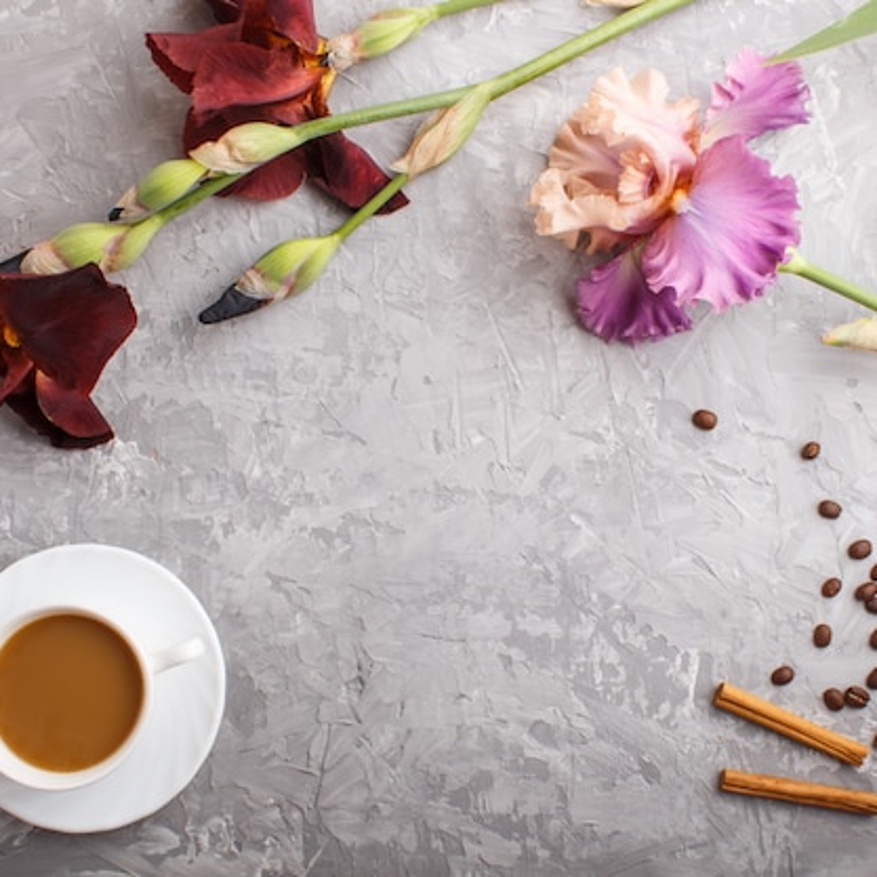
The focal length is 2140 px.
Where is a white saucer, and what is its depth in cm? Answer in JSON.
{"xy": [173, 697], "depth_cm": 106.5}
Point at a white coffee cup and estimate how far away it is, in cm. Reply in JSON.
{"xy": [68, 676], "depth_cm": 103.6}
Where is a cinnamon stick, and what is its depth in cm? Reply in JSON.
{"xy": [802, 791], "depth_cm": 109.2}
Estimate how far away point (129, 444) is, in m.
1.089
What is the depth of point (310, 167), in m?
1.085
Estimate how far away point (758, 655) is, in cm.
110.4
